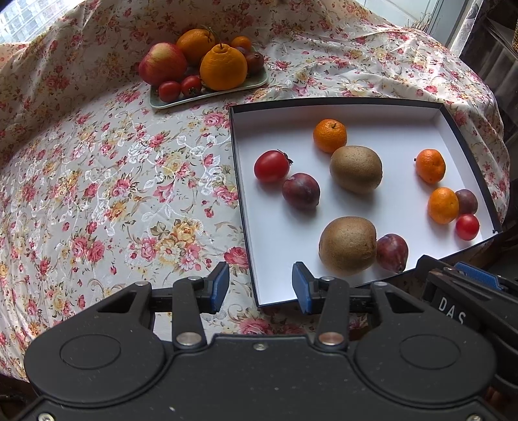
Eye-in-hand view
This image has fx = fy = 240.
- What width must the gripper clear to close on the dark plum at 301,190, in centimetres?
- 3.7 cm.
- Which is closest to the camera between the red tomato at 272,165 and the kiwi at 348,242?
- The kiwi.
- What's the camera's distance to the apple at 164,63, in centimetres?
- 27.8 cm.
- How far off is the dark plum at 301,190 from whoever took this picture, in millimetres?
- 224 mm.
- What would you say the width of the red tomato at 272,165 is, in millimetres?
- 33 mm.
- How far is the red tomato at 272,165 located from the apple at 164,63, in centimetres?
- 22.6 cm.
